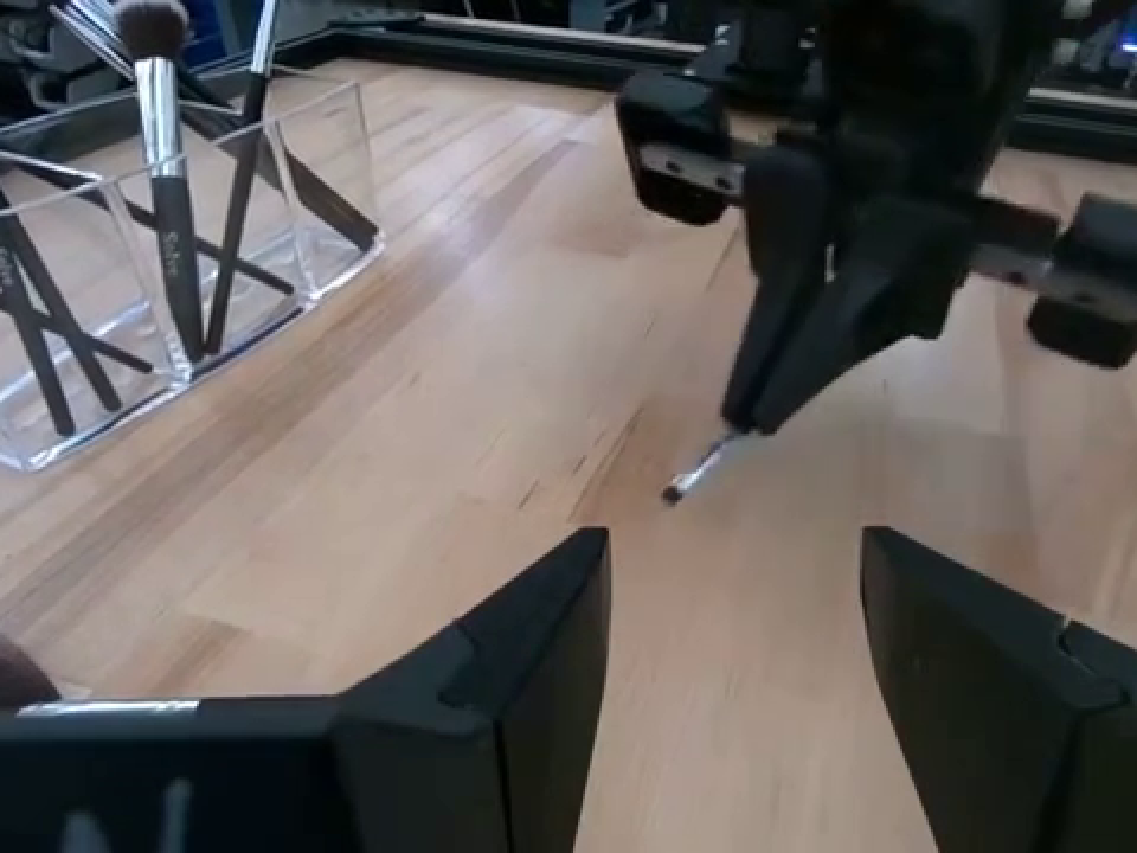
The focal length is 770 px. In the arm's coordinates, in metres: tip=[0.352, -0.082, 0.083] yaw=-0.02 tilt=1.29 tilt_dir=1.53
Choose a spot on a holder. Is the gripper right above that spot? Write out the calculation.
Holder: pixel (48, 356)
Where the gripper would land: below the picture
Gap right in the picture ≈ -0.205 m
Gap up in the picture ≈ 0.133 m
Picture right, in the arm's axes = (cos(yaw), sin(yaw)) = (cos(-0.02), sin(-0.02)) = (1.000, -0.020)
Picture up, in the arm's axes = (-sin(yaw), cos(yaw)) = (0.020, 1.000)
Move = gap right × picture right + gap up × picture up = -0.205 × (1.000, -0.020) + 0.133 × (0.020, 1.000) = (-0.202, 0.137) m
New position = tip + move = (0.352, -0.082) + (-0.202, 0.137) = (0.150, 0.055) m
Length of the move = √((-0.202)² + 0.137²) = 0.244 m
Lined up (within 0.02 m)? 0.244 ≥ 0.02, so no
